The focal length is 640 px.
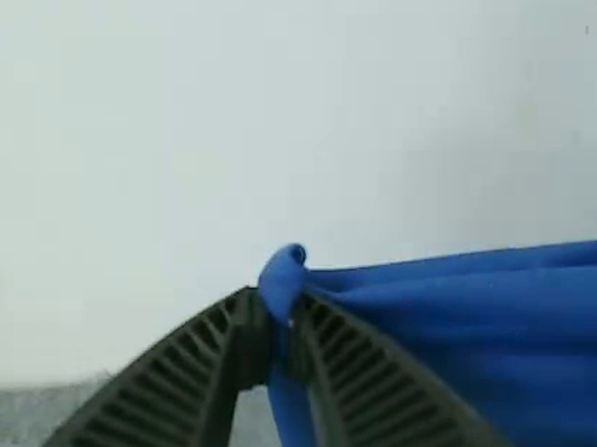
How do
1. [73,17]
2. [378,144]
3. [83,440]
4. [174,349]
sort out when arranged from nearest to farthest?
[83,440] → [174,349] → [73,17] → [378,144]

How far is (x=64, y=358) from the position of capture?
1.465 feet

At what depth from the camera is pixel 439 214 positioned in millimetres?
336

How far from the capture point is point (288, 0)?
0.257 meters

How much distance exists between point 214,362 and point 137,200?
9.60 inches

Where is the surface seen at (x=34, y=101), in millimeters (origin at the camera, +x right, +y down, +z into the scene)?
(-121, -56, 296)

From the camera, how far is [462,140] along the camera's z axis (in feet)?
0.992

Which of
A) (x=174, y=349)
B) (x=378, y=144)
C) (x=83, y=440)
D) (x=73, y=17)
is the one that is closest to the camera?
(x=83, y=440)

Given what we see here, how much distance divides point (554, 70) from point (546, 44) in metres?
0.014

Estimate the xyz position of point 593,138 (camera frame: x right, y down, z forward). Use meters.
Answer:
(0.137, -0.040, 0.298)

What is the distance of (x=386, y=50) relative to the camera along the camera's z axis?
271 mm

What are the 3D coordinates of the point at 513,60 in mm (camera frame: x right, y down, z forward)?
(92, -70, 272)

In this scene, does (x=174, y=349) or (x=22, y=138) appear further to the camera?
(x=22, y=138)

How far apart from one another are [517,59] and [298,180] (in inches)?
4.66

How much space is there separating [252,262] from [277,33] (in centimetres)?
14.6

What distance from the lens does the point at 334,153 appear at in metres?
0.312

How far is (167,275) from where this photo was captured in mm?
381

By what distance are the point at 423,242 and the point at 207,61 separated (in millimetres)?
153

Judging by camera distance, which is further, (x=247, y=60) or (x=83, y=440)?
(x=247, y=60)

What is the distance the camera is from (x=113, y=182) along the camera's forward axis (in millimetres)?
332

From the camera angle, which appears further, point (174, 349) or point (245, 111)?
point (245, 111)

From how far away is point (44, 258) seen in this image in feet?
1.231

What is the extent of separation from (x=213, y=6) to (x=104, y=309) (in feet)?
0.726
